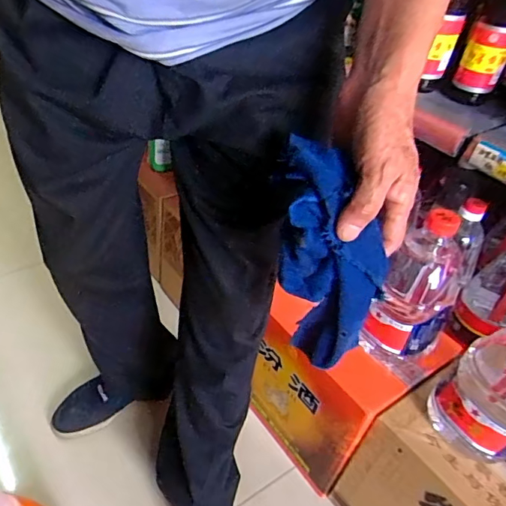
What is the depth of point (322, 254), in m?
0.362
